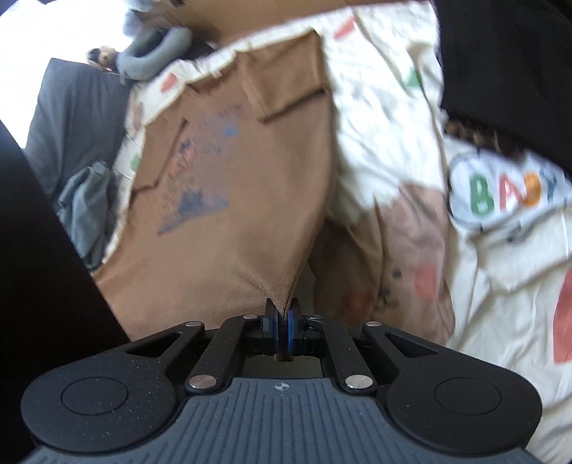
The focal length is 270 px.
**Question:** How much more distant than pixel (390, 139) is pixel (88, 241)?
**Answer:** 31.8 cm

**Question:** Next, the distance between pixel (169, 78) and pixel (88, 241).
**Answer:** 55.2 cm

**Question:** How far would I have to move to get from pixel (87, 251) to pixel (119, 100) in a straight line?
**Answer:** 55.1 cm

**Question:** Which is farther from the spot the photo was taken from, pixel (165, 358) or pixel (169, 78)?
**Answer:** pixel (169, 78)

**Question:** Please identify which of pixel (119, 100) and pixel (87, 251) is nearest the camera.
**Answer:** pixel (87, 251)

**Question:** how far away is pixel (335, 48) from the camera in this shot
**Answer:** 39.5 cm

